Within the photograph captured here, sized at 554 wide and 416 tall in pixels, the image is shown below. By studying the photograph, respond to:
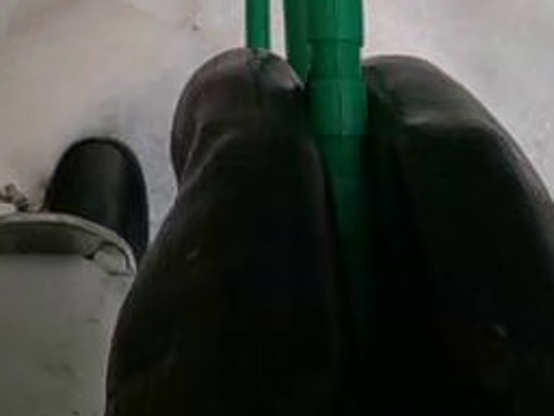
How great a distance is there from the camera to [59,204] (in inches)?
23.36

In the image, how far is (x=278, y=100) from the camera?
0.259ft

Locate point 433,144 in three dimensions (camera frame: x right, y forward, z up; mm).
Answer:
(12, 71, 5)

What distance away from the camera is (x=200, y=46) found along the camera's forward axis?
0.624m

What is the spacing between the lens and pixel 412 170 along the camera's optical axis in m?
0.070

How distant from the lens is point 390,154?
0.240ft

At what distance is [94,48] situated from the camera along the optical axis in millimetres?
617

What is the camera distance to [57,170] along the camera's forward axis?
619 millimetres

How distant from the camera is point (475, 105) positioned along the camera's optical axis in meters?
0.079

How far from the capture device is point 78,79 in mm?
619
